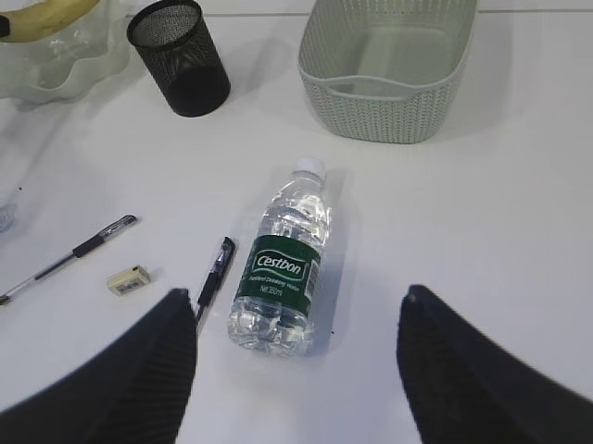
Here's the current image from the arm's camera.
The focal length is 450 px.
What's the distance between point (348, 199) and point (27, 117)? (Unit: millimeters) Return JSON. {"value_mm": 455}
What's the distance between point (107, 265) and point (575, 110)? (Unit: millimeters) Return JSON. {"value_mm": 483}
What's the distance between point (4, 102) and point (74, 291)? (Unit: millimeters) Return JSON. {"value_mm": 353}
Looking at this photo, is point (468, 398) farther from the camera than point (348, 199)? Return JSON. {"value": false}
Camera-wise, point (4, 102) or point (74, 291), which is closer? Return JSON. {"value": "point (74, 291)"}
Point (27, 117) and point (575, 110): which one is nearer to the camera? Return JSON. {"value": "point (575, 110)"}
